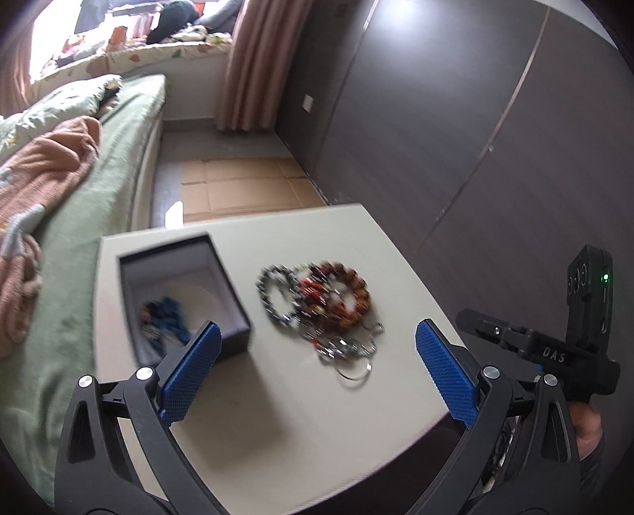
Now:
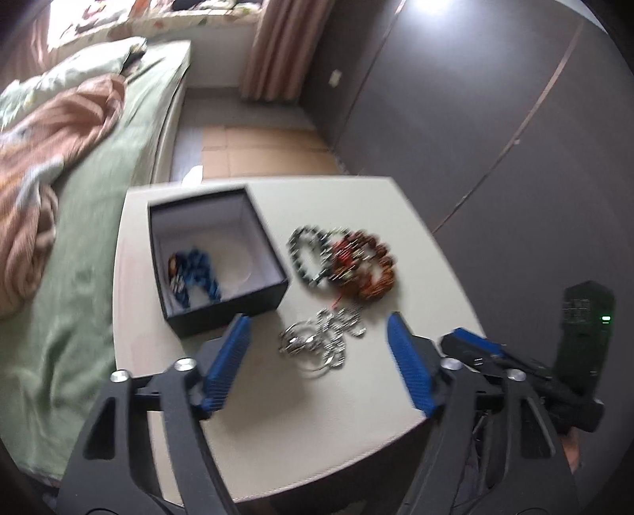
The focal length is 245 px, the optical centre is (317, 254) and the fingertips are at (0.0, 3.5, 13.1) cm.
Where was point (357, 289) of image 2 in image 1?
[330, 322]
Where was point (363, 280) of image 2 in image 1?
[336, 311]
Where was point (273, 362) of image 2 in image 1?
[248, 401]
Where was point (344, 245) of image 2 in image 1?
[312, 281]
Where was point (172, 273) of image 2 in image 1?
[146, 321]
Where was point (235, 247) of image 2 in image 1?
[203, 293]
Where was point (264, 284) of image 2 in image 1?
[234, 329]
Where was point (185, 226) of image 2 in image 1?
[155, 275]
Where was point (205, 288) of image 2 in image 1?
[176, 335]
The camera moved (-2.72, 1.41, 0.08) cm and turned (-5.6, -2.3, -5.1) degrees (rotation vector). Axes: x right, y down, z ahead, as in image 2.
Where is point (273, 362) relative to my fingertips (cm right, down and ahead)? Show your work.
Match in image 1: (248, 401)
Lens distortion: too large to triangulate
Estimated depth ≈ 20.5 cm
Right of the camera ≈ -4.0 cm
Down from the camera ≈ 9.9 cm
From the fingertips = (right, down, depth) − fingertips = (-4.0, 9.9, 20.5) − (0.0, 3.5, 13.1) = (-4.0, 6.4, 7.4) cm
Would the fingertips close on that exact spot? no
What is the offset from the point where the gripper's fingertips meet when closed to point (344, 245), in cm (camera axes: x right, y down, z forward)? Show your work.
Match in image 1: (312, 281)
Lens distortion: small
With the camera's turn undone = (312, 281) rotated by (5.6, 2.3, 5.1) degrees = (321, 257)
Shift in x = 321 − 344 = -23 px
Pixels from centre = 321 − 317 = 4 px
Depth = (focal length × move right − pixels from centre × move ahead) / shift = (245 × (-2.72) − 4 × 0.08) / (-23) = (-666.4 − 0.32) / (-23) = -666.72 / (-23) = 29.0 cm
Right of the camera = (x − centre x) × depth / focal length = (344 − 317) × 29.0 / 245 = 3.2 cm
Down from the camera = (y − centre y) × depth / focal length = (245 − 254) × 29.0 / 245 = -1.1 cm
From the fingertips = (right, down, depth) − fingertips = (3.2, -1.1, 29.0) − (0.0, 3.5, 13.1) = (3.2, -4.6, 15.9) cm
Would the fingertips close on that exact spot? no
